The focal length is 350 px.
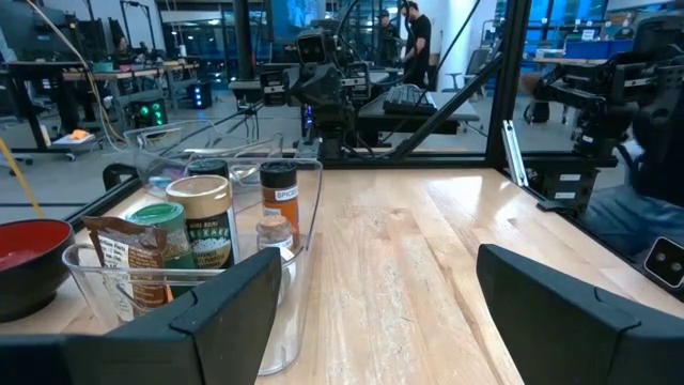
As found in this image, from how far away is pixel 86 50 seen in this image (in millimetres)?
3661

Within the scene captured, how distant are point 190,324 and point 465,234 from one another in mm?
468

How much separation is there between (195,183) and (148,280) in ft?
0.430

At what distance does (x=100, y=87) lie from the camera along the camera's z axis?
3967 millimetres

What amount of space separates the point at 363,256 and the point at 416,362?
0.167 metres

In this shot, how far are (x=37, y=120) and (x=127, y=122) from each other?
849mm

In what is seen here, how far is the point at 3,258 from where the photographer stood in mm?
350

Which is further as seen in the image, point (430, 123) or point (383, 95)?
point (383, 95)

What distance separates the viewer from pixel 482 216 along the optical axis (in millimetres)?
538

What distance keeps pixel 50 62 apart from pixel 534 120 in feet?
18.989

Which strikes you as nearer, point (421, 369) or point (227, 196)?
point (421, 369)

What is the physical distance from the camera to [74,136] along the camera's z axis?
3547 mm

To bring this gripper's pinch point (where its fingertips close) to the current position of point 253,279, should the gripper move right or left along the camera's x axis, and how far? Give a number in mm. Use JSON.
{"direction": "left", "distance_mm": 32}

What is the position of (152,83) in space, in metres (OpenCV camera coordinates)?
(-2.629, -1.525, 4.687)

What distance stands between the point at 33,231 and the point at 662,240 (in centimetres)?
68.8

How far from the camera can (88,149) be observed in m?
3.704

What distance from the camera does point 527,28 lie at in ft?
2.190

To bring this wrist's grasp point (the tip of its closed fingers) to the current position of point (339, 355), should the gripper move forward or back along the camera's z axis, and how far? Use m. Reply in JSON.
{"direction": "forward", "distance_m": 0.183}

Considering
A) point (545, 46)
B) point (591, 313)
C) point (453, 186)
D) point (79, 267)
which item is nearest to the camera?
point (591, 313)

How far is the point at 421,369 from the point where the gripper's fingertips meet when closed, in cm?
21.5

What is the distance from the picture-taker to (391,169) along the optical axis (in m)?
0.747

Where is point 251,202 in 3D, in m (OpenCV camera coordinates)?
(-0.156, 0.012, 0.581)

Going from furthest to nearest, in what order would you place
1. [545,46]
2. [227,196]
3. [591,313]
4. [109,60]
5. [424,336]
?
[545,46] → [109,60] → [227,196] → [424,336] → [591,313]

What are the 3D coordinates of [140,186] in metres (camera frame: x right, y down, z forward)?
(-0.378, -0.017, 0.636)

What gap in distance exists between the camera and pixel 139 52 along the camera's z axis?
4.322m

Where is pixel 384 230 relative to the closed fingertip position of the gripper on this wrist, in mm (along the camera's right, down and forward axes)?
(47, 31, 390)

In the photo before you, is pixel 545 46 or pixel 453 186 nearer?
pixel 453 186
